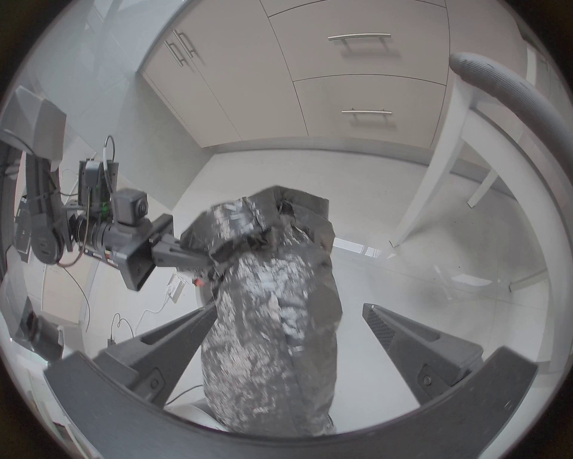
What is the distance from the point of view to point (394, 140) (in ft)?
1.340

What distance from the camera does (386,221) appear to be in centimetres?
42.5

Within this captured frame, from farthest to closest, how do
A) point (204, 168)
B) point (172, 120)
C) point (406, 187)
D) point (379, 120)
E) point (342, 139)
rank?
1. point (204, 168)
2. point (172, 120)
3. point (342, 139)
4. point (406, 187)
5. point (379, 120)

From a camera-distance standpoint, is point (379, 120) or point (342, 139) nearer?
point (379, 120)

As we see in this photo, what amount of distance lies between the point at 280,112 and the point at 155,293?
0.996m

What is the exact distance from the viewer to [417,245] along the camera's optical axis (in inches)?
14.25

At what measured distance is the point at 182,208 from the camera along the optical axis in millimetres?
824

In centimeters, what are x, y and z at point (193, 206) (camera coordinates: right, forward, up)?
(-52.4, 79.0, 12.7)

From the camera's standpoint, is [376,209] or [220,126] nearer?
[376,209]

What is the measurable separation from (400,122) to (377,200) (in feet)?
0.858

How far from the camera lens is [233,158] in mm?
880

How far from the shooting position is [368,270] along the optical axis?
1.263 ft

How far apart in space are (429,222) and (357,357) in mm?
437

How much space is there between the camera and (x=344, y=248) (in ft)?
1.430

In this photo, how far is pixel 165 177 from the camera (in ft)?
2.492

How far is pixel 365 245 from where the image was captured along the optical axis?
418 mm

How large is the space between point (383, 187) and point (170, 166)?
1.105 metres

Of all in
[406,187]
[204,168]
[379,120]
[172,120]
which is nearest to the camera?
[379,120]

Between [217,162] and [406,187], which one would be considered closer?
[406,187]

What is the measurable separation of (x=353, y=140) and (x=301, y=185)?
276 mm

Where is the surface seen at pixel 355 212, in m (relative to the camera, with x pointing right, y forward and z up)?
(0.223, 0.473, 0.055)

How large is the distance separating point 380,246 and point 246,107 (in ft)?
2.342

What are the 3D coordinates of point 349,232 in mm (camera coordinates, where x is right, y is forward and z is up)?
(194, 450, -11)
